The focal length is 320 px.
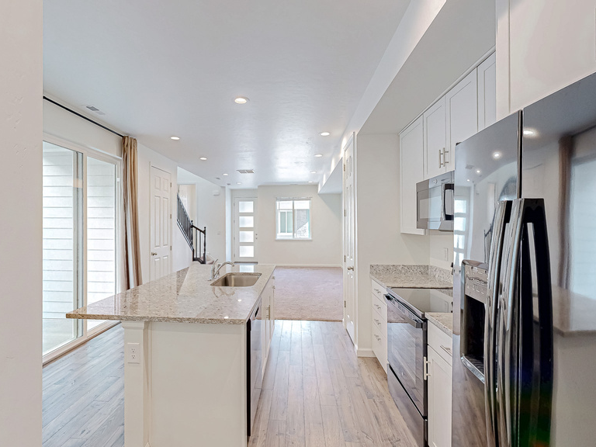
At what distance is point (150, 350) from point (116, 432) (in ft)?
2.55

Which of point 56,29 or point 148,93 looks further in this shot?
point 148,93

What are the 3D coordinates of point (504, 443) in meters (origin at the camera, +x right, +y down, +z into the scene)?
(0.45, 0.49, 0.76)

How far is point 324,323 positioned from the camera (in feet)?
14.6

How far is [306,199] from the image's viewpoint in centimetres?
968

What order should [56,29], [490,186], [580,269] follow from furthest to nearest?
[56,29] → [490,186] → [580,269]

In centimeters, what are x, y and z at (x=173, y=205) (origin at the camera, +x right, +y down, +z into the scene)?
(-235, -34, 578)

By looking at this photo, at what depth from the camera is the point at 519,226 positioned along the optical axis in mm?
735

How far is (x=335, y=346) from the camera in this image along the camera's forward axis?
3.62 metres

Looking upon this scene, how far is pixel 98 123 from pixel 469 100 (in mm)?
3724

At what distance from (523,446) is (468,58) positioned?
1853mm

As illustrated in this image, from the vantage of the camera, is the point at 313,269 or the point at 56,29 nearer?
the point at 56,29

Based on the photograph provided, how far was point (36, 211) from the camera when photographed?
509 millimetres

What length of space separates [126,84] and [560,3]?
9.03ft

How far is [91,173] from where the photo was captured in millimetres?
3656

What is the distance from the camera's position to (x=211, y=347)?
1.79 meters

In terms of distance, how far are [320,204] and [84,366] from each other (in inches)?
297

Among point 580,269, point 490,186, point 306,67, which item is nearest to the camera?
point 580,269

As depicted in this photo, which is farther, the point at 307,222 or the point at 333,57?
the point at 307,222

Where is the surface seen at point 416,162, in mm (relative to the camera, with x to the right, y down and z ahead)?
(1015, -530, 2885)

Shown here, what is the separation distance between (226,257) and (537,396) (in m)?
9.49

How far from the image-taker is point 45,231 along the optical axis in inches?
118

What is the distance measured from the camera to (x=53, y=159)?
305cm
